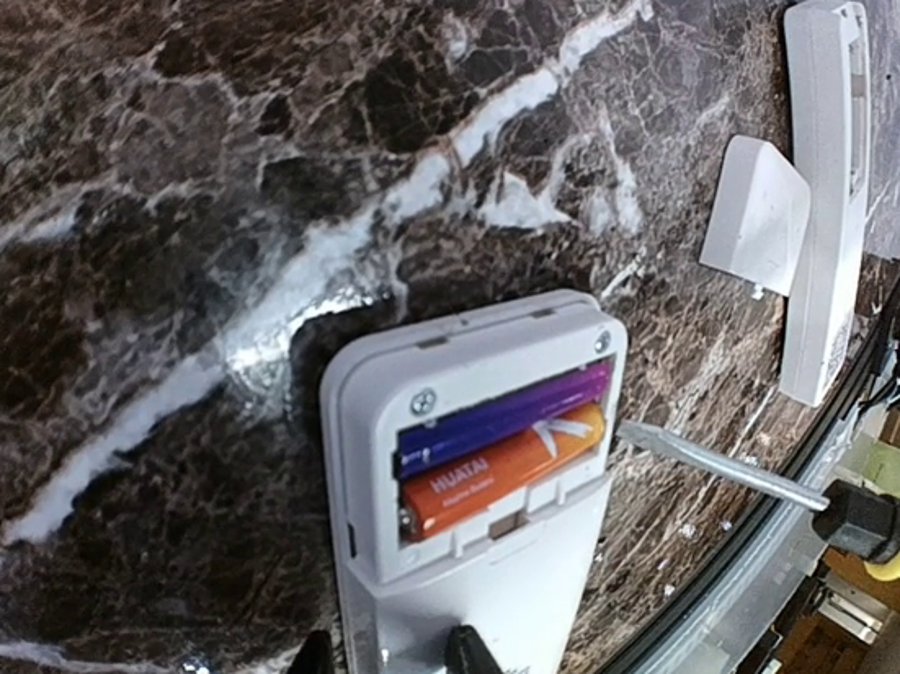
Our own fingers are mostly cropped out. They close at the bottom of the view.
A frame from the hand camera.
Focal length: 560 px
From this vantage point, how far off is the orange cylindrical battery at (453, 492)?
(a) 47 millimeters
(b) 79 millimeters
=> (b) 79 millimeters
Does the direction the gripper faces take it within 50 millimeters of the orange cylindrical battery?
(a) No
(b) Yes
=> (b) Yes
